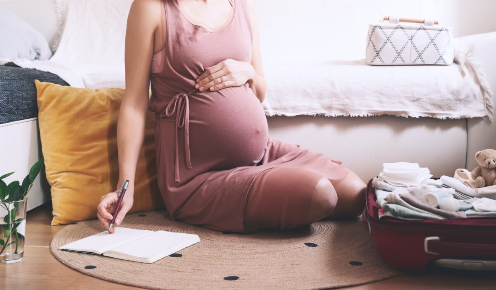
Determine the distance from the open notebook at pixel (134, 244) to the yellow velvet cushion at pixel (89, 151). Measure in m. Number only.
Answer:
0.426
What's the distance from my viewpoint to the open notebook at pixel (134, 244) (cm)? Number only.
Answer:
185.3
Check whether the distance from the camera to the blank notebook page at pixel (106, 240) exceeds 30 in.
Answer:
yes
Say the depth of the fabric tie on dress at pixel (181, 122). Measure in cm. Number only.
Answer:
201.8
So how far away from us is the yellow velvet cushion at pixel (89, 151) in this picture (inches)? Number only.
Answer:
85.1
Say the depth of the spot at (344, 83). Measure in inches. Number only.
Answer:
93.6
